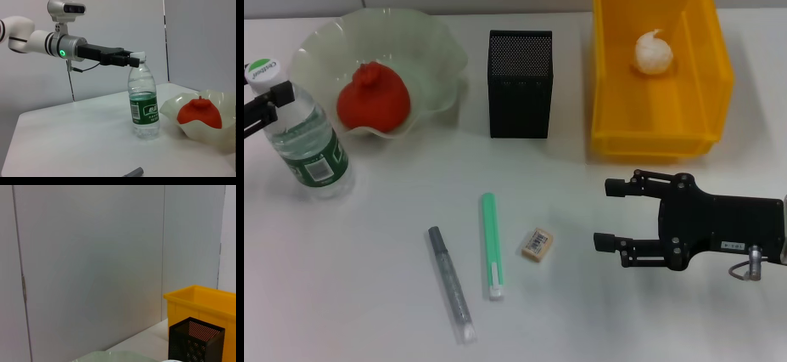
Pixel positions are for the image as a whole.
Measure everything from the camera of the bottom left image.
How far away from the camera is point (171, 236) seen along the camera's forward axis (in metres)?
0.67

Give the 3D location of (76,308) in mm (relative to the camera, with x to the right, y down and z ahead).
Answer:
(-81, 70, 470)

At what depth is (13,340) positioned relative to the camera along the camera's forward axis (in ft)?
1.27

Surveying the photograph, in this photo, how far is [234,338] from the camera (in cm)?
44.8

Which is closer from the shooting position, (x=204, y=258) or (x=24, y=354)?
(x=24, y=354)

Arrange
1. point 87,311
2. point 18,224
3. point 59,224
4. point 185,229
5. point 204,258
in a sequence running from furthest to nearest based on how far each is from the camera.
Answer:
point 204,258 > point 185,229 > point 87,311 > point 59,224 > point 18,224

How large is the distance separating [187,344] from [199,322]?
72mm

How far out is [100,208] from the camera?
1.547ft

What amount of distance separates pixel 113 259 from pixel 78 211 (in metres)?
0.14

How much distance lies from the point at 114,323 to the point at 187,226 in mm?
401

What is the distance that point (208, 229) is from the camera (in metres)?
0.83

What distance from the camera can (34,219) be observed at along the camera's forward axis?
1.246ft

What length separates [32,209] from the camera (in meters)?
0.37

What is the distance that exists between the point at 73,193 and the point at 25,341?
28.4 centimetres

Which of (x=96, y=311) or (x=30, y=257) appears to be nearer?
(x=30, y=257)

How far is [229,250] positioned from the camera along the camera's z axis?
91.2cm

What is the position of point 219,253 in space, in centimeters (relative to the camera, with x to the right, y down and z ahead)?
(43.0, -8.8, 93.7)
